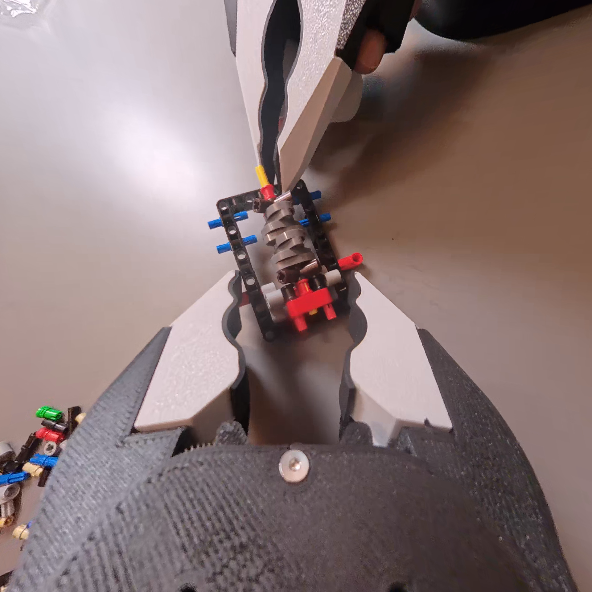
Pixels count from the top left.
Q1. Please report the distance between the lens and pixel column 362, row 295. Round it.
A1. 11 centimeters

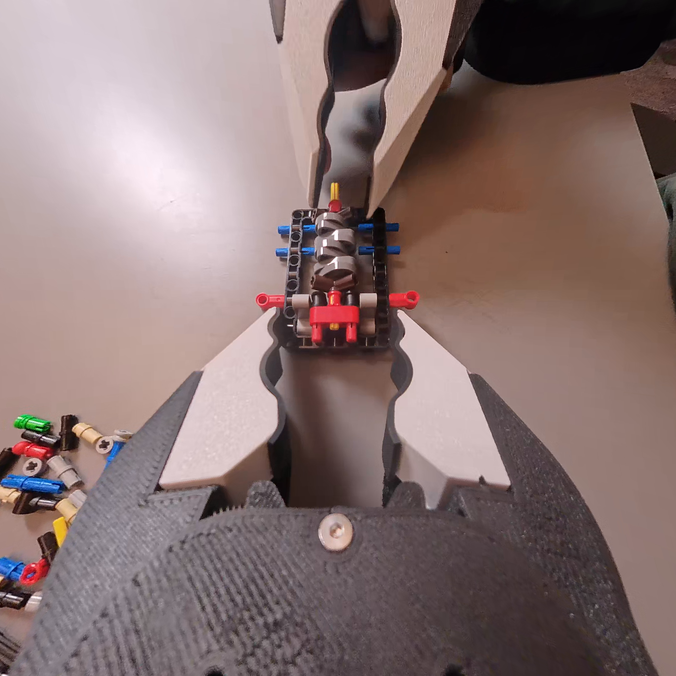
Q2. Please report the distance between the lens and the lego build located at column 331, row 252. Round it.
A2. 14 centimeters

